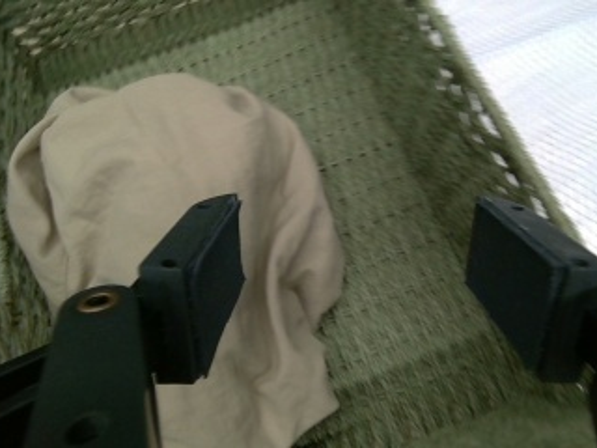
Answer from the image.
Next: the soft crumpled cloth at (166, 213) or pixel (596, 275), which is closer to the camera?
pixel (596, 275)
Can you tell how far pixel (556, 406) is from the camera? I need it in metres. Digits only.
0.201
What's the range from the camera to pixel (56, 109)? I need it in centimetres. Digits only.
24.8
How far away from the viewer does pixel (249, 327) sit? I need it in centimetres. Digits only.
21.3
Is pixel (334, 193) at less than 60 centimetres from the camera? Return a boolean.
true
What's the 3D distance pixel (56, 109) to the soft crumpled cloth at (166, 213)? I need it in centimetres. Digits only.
10.3
